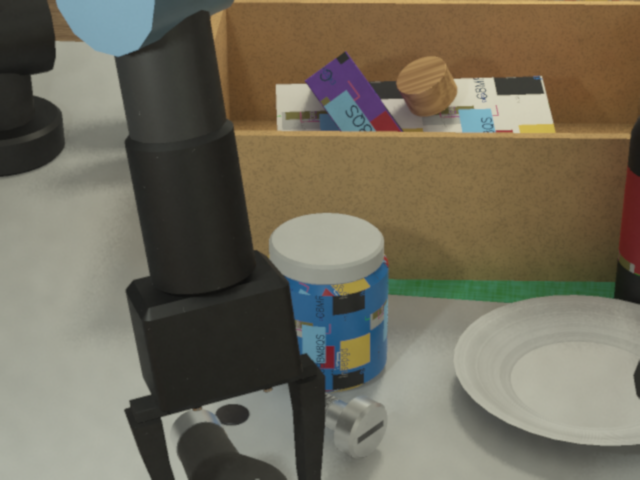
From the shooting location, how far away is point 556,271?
1.103 m

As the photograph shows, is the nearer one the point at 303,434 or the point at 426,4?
the point at 303,434

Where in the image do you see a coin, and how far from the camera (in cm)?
(232, 414), 95.5 cm

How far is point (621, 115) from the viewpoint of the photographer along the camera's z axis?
1354mm

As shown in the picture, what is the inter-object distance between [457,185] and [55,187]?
0.380 metres

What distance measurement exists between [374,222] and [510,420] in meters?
0.228

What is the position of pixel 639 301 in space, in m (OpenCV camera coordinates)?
(0.230, 0.044, 1.043)

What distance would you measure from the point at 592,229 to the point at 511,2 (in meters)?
0.307

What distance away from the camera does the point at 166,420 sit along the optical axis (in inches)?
37.52

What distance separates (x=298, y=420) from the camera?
0.702 m

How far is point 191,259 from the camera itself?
0.635 metres

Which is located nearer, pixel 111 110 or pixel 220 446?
pixel 220 446

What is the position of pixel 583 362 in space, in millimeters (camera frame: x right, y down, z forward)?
(182, 85, 1002)

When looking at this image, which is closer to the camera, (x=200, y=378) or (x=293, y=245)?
(x=200, y=378)

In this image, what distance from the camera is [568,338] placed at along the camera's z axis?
1027 millimetres

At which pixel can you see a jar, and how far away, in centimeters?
(336, 293), 93.8 centimeters

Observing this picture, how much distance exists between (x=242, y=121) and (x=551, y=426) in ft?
1.799

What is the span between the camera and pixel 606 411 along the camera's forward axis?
0.951 meters

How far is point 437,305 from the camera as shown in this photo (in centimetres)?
107.9
